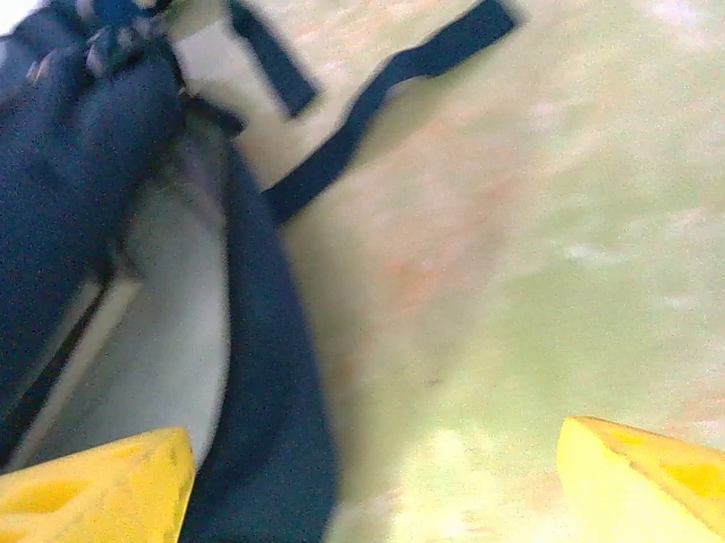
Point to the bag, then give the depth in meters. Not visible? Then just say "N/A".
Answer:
[261, 430], 0.16 m
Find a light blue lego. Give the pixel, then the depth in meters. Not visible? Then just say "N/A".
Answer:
N/A
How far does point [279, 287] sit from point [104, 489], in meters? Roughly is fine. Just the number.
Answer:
0.11
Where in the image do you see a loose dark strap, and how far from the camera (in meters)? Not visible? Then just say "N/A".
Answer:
[385, 91], 0.22 m
